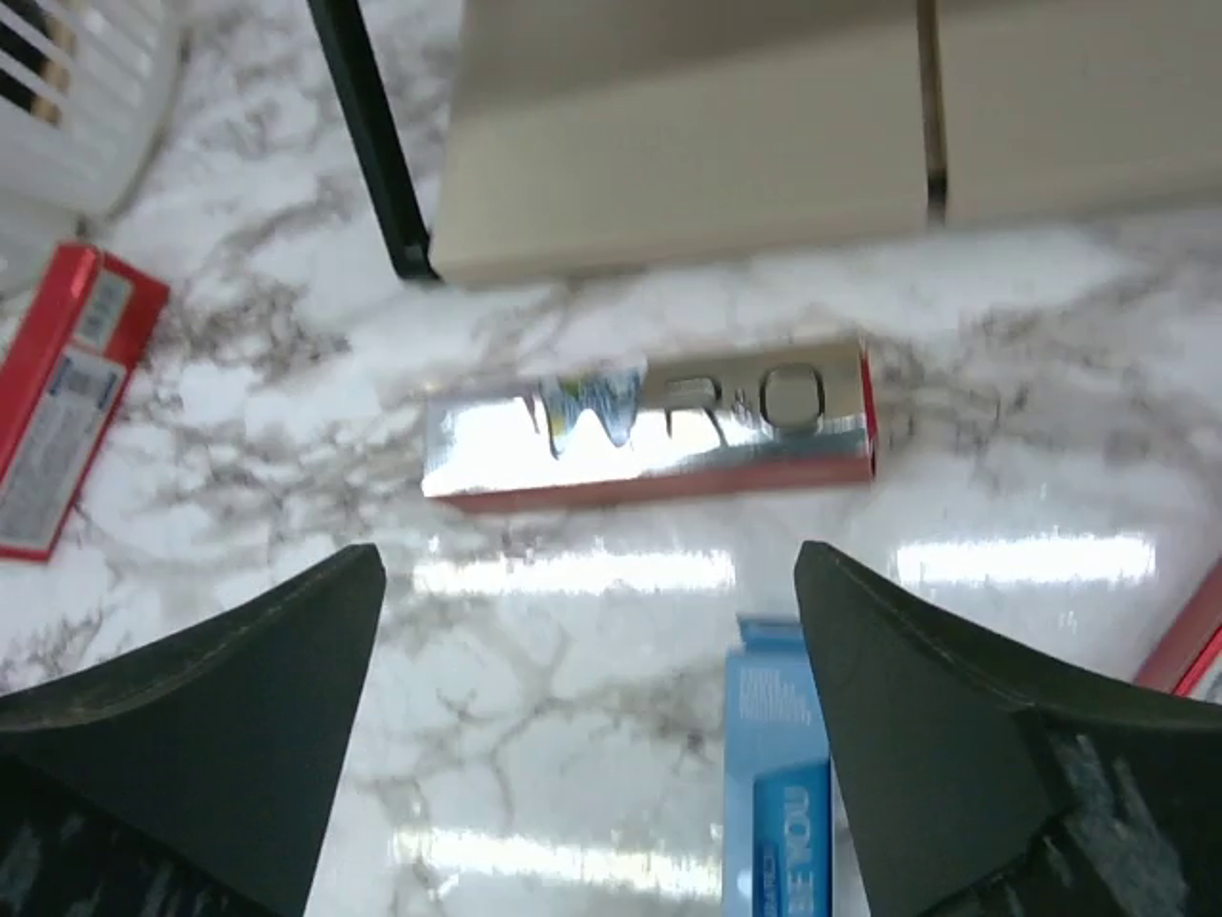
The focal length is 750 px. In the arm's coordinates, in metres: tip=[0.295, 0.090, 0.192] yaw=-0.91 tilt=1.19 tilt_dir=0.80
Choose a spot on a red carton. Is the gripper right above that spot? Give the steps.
Red carton: pixel (83, 335)
Where the gripper would land: (737, 623)
Offset right in the picture ≈ -0.365 m
Offset up in the picture ≈ 0.175 m
Picture right, in the arm's axes = (cos(yaw), sin(yaw)) = (cos(-0.91), sin(-0.91)) = (0.614, -0.790)
Picture up, in the arm's axes = (-sin(yaw), cos(yaw)) = (0.790, 0.614)
Move = offset right × picture right + offset up × picture up = -0.365 × (0.614, -0.790) + 0.175 × (0.790, 0.614) = (-0.086, 0.396) m
Target = tip + move = (0.295, 0.090) + (-0.086, 0.396) = (0.209, 0.486) m
Length of the move = √((-0.086)² + 0.396²) = 0.405 m
Lined up (within 0.02 m)? 0.405 ≥ 0.02, so no
